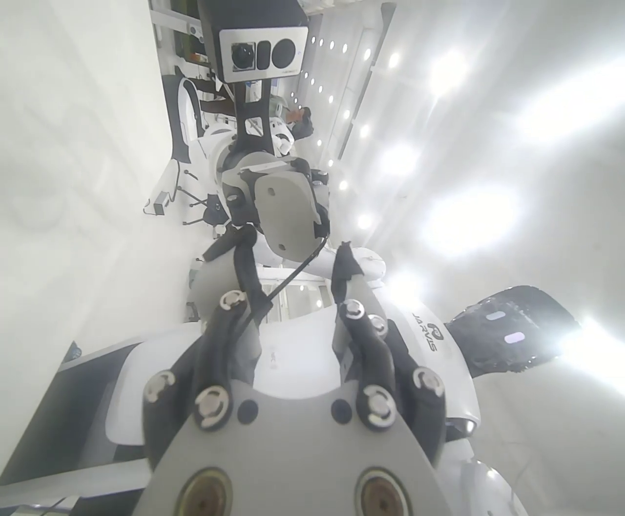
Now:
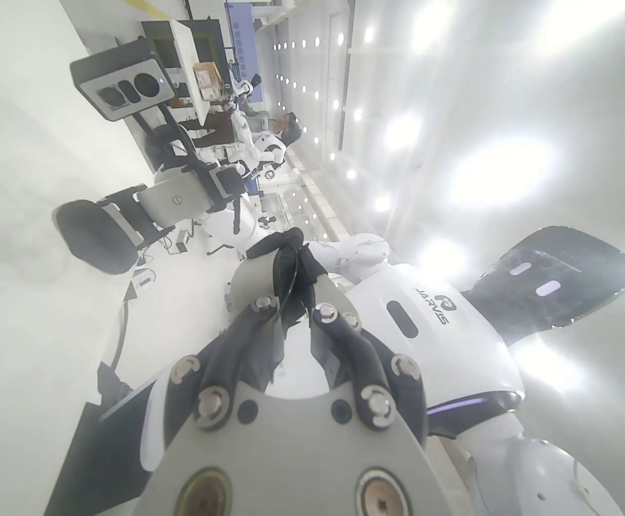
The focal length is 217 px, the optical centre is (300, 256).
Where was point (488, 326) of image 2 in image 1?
[463, 359]
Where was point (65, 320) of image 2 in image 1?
[62, 266]
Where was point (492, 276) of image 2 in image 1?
[471, 316]
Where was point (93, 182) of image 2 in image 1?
[116, 120]
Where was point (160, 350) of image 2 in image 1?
[109, 314]
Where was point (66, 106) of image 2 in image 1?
[109, 26]
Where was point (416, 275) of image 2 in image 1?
[413, 300]
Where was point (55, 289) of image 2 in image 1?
[60, 229]
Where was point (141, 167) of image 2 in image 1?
[160, 117]
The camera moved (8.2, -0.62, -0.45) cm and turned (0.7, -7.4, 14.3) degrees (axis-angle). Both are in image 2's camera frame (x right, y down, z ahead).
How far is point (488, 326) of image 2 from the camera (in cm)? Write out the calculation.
Match in image 1: (463, 359)
Lens distortion: small
Without the rotation = (463, 359) rotated by (-0.7, 7.4, -14.3) degrees = (537, 322)
Shift in x = 537 - 488 = 49 px
Pixels from centre = 537 - 300 = 237 px
Depth = (focal length × move right - pixels from centre × move ahead) / shift = (217 × 8.2 - 237 × (-0.45)) / 49 = (1779.4 - (-106.65)) / 49 = 1886.05 / 49 = 38.5 cm
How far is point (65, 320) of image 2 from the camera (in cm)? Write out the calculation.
Match in image 1: (62, 266)
Lens distortion: small
Without the rotation = (62, 266) rotated by (-0.7, 7.4, -14.3) degrees = (124, 316)
Shift in x = 124 - 65 = 59 px
Pixels from centre = 124 - 300 = -176 px
Depth = (focal length × move right - pixels from centre × move ahead) / shift = (217 × 8.2 - (-176) × (-0.45)) / 59 = (1779.4 - 79.2) / 59 = 1700.2 / 59 = 28.8 cm
